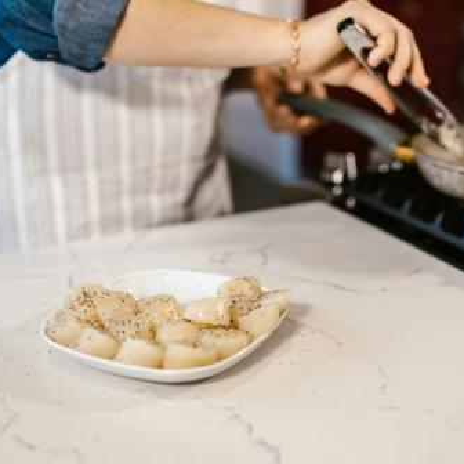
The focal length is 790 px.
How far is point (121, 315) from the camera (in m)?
0.72
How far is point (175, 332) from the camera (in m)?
0.69
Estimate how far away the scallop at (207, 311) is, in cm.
72.1
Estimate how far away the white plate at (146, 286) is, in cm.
81.4
